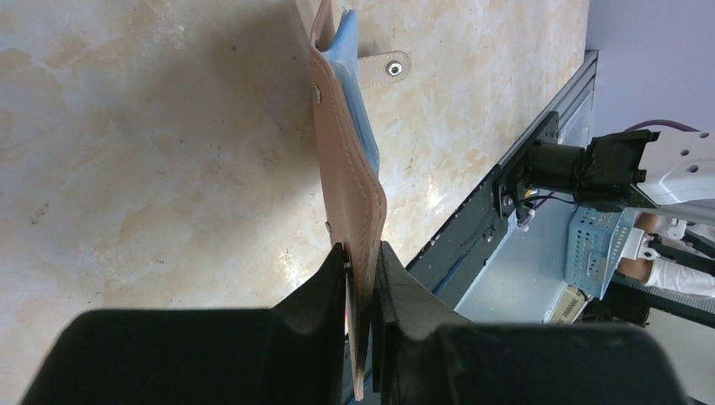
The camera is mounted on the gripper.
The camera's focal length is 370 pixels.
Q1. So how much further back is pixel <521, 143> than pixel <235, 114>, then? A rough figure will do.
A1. It's 12 inches deeper.

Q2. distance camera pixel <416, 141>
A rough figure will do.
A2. Roughly 12 inches from the viewpoint.

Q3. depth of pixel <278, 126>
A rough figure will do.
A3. Estimated at 8 inches.

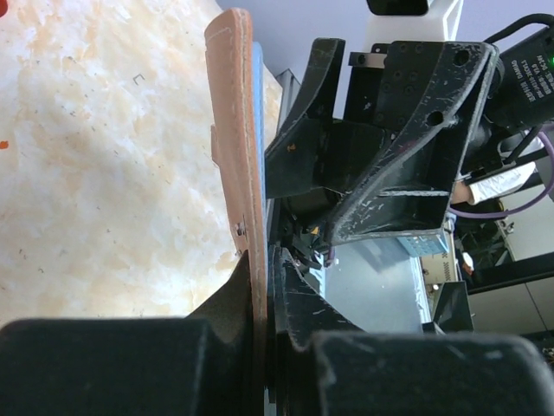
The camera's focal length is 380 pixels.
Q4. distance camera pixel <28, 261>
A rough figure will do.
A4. Roughly 8 inches from the viewpoint.

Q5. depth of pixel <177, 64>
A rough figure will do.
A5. Estimated at 16 inches.

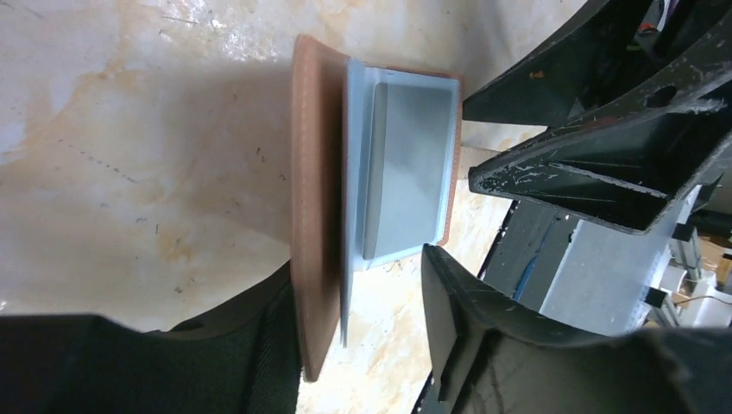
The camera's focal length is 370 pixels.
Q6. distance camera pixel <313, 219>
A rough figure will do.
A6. Roughly 4 inches from the viewpoint.

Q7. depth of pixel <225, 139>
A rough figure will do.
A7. Estimated at 6 inches.

